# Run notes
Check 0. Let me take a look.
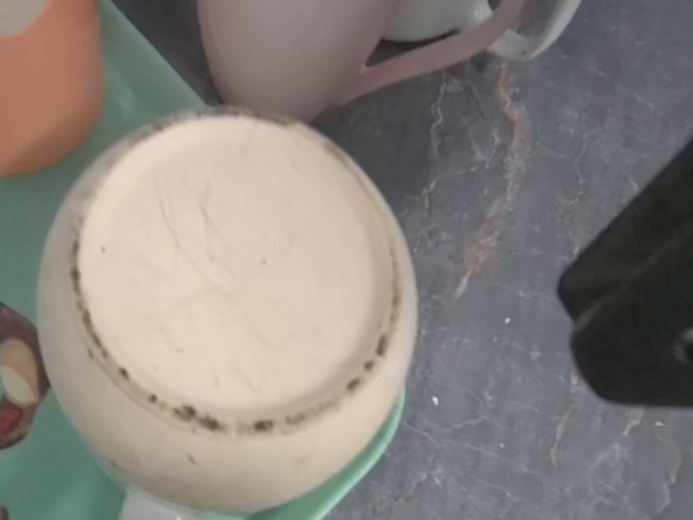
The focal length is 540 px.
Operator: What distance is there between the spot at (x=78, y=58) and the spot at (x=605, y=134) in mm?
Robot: Estimated: 241 mm.
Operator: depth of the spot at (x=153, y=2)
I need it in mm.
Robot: 262 mm.
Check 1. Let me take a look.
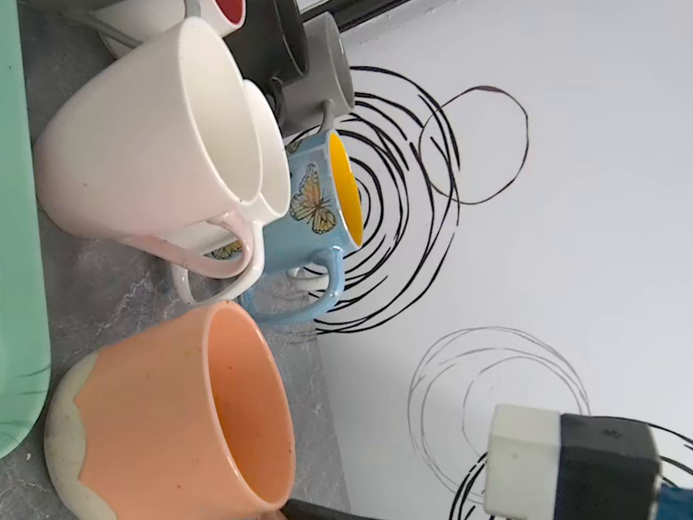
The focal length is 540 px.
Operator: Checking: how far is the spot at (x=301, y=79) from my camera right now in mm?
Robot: 457 mm, roughly.
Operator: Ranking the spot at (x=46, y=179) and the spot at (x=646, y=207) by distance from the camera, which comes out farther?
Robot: The spot at (x=646, y=207) is further away.
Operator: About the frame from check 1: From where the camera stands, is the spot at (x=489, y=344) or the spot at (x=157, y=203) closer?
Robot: The spot at (x=157, y=203) is in front.
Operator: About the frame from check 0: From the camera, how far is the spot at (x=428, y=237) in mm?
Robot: Somewhere near 248 mm.
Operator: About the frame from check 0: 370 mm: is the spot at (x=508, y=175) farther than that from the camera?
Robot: no
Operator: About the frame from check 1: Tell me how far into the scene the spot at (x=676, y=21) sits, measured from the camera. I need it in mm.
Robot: Approximately 675 mm.
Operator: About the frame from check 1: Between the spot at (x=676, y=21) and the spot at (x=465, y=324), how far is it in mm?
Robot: Best guess: 339 mm.
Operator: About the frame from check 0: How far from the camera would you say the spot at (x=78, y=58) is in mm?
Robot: The depth is 187 mm.
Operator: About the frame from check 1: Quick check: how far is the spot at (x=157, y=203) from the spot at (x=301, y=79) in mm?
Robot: Just about 238 mm.
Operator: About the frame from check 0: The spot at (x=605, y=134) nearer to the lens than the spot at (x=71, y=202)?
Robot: no
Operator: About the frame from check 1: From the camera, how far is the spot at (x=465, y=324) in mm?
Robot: Roughly 702 mm.
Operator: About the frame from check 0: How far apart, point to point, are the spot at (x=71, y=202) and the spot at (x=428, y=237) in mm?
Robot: I'd say 169 mm.
